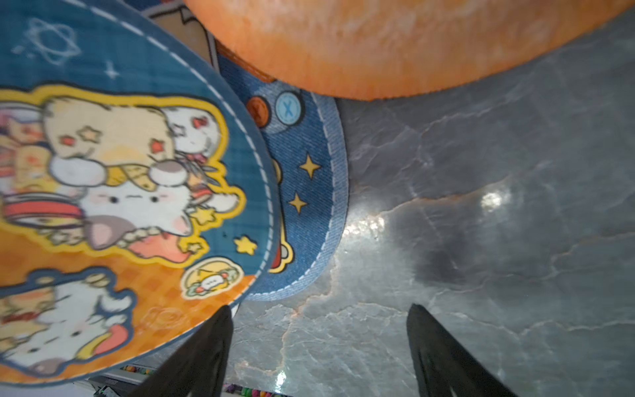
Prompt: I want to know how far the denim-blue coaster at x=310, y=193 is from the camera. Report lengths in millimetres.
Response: 109 mm

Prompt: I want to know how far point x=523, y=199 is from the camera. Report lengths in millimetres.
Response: 80 mm

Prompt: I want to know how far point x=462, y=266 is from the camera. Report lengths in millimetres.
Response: 96 mm

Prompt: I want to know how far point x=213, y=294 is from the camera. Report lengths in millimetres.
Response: 120 mm

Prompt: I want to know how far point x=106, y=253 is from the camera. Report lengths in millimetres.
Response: 102 mm

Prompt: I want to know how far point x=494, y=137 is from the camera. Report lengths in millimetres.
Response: 77 mm

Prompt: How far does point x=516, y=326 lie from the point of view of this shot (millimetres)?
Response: 98 mm

